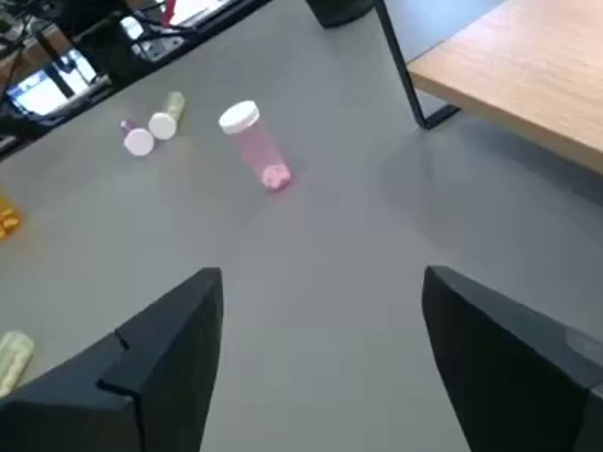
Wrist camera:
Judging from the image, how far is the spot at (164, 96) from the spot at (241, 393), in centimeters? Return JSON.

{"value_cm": 44.7}

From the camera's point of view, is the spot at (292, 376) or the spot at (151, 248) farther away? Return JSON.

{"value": "spot at (151, 248)"}

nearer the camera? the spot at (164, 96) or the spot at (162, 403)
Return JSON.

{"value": "spot at (162, 403)"}

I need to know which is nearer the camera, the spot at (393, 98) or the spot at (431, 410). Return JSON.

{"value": "spot at (431, 410)"}

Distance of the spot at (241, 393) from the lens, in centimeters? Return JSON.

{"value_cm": 24.6}

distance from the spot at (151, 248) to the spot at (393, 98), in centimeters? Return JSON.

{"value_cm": 21.6}

